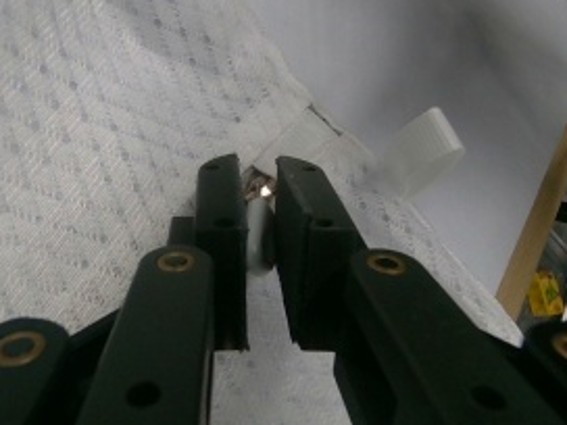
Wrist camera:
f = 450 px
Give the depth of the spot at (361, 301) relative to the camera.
6.9 centimetres

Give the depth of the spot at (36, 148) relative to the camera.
9.6 centimetres

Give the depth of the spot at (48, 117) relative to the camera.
9.9 centimetres

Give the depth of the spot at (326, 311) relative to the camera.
8.3 centimetres

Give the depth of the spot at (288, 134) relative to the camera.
12.8 centimetres

